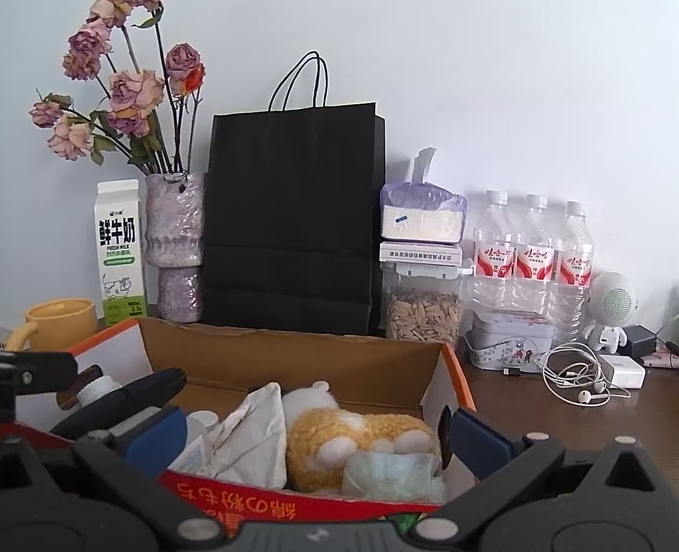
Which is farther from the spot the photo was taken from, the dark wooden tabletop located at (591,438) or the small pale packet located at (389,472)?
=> The dark wooden tabletop.
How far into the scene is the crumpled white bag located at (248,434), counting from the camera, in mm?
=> 257mm.
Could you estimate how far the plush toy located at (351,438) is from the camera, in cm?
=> 22.8cm.
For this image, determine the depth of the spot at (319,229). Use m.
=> 0.539m.
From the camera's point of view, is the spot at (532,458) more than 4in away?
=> Nope.
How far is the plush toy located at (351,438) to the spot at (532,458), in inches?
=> 6.6in.
